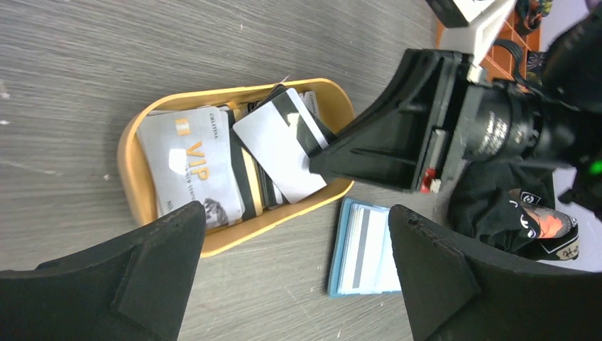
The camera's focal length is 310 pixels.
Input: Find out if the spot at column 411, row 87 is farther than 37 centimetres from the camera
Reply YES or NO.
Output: NO
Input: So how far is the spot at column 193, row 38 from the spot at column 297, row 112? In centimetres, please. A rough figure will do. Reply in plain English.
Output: My estimate is 10 centimetres.
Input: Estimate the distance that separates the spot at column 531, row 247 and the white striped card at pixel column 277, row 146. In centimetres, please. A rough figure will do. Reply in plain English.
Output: About 67 centimetres.
